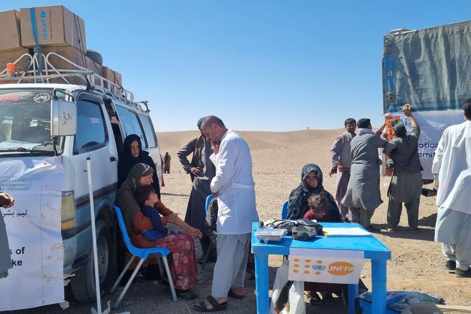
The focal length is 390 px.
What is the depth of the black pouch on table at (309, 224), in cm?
325.2
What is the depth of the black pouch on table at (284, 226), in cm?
330.1
